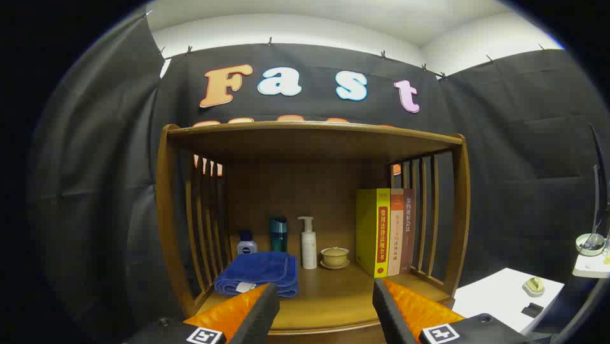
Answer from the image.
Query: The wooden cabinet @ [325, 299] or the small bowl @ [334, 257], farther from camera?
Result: the small bowl
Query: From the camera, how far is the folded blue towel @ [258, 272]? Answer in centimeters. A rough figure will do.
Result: 41 cm
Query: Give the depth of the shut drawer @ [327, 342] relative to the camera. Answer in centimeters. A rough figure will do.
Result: 25 cm
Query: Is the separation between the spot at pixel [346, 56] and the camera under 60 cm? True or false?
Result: false
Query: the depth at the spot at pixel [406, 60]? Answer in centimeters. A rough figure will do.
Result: 115 cm
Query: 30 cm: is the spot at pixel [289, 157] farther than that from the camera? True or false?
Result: true
